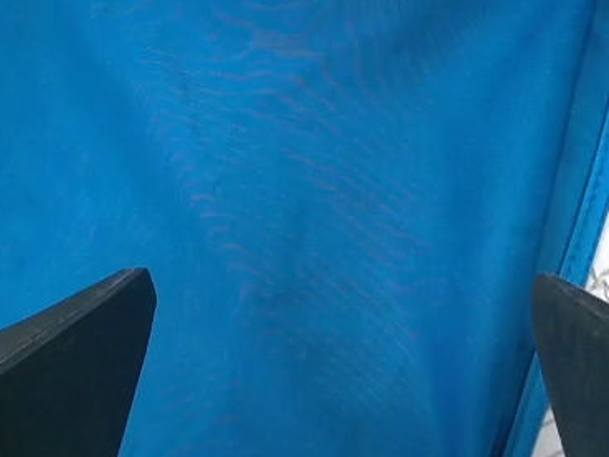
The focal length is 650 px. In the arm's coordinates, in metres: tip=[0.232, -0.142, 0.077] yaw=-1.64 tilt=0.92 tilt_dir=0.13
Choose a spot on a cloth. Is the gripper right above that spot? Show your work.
Cloth: pixel (268, 86)
Where the gripper would land: (383, 270)
Offset right in the picture ≈ -0.038 m
Offset up in the picture ≈ 0.060 m
Picture right, in the arm's axes = (cos(yaw), sin(yaw)) = (cos(-1.64), sin(-1.64)) = (-0.069, -0.998)
Picture up, in the arm's axes = (-sin(yaw), cos(yaw)) = (0.998, -0.069)
Move = offset right × picture right + offset up × picture up = -0.038 × (-0.069, -0.998) + 0.060 × (0.998, -0.069) = (0.063, 0.034) m
Target = tip + move = (0.232, -0.142) + (0.063, 0.034) = (0.295, -0.108) m
Length of the move = √(0.063² + 0.034²) = 0.072 m
Lined up (within 0.02 m)? 0.072 ≥ 0.02, so no
